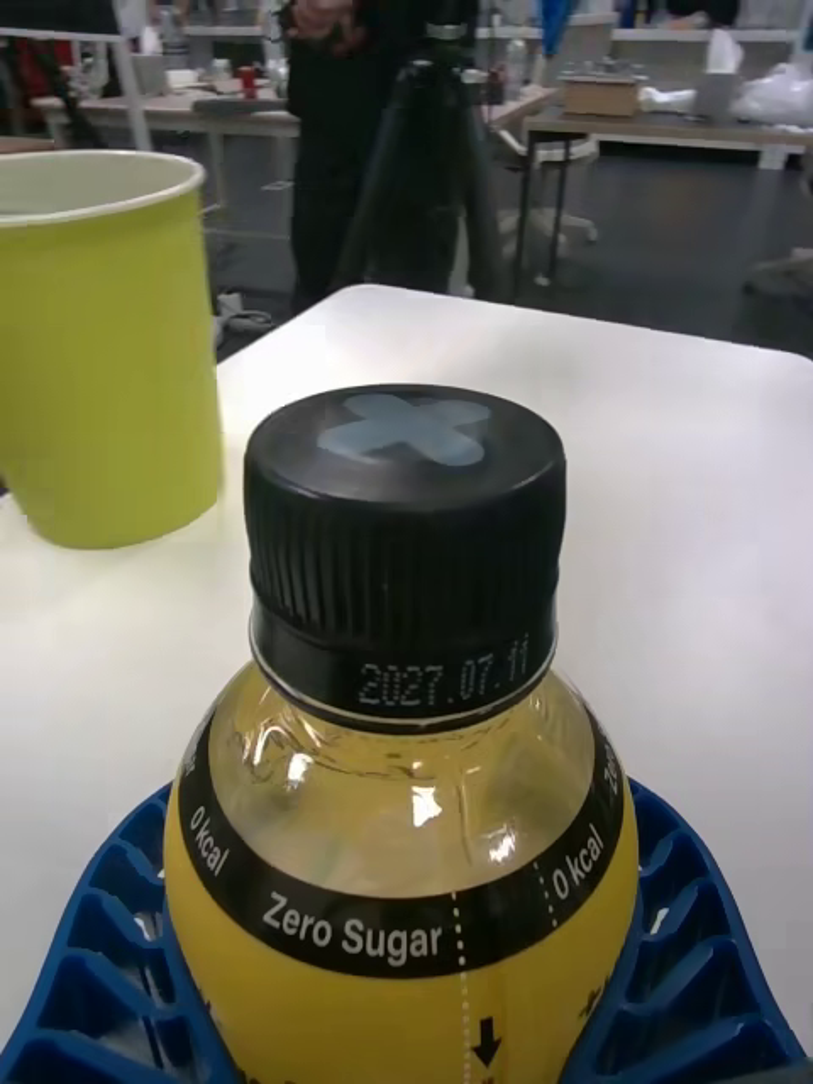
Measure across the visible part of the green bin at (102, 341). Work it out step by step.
Physical size ~ 28.4 cm
Opposite edges: (111, 151), (111, 547)
Size in the image = 547 - 151 = 396 px
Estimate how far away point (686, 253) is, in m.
3.54
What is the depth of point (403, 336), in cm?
79.0
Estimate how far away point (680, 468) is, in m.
0.57
